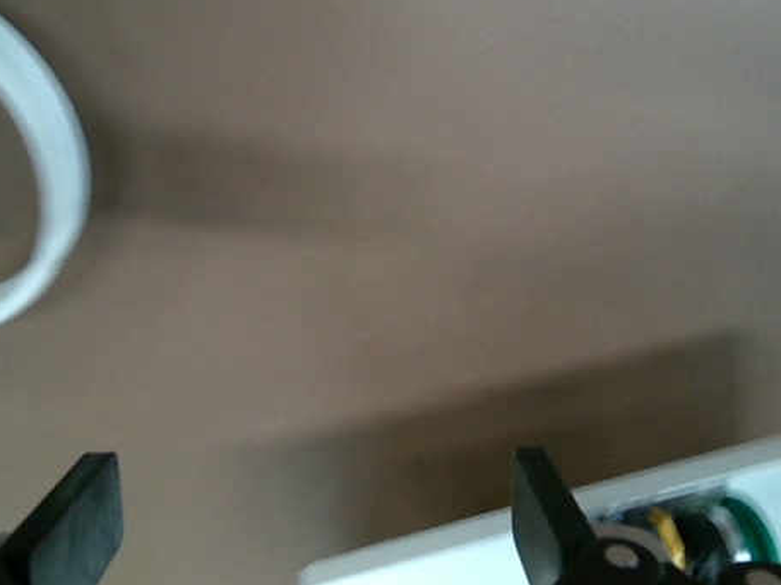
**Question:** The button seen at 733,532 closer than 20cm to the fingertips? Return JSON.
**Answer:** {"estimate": false}

